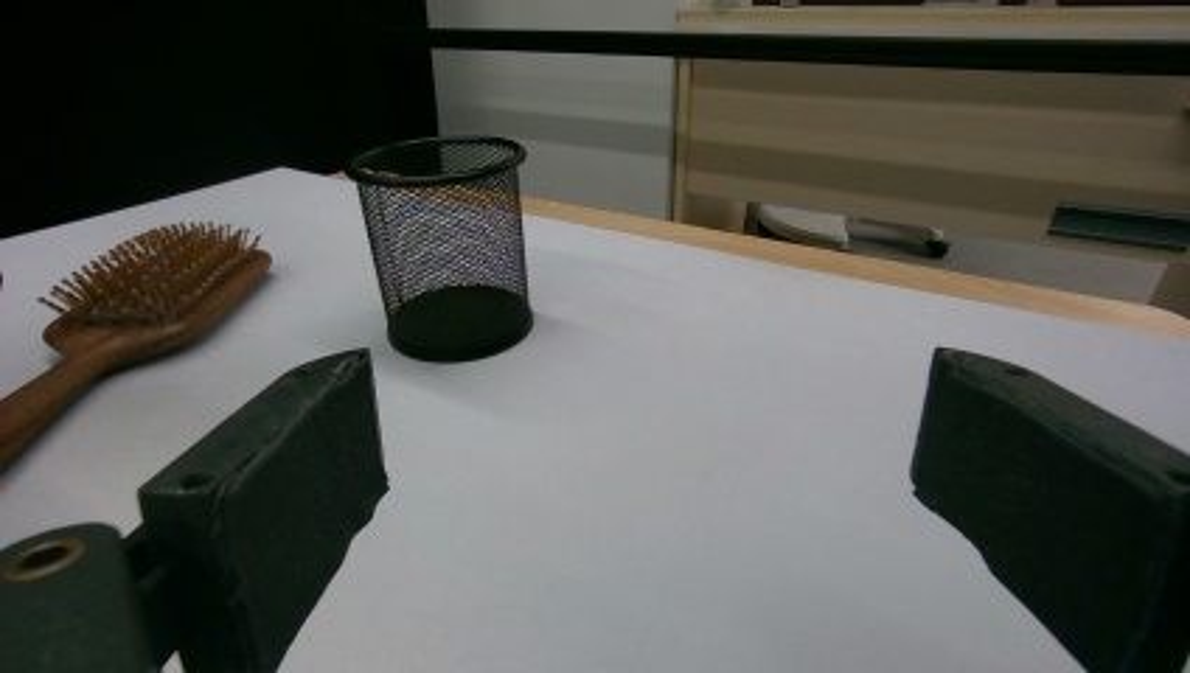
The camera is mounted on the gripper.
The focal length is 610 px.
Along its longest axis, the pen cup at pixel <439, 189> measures 0.125m.
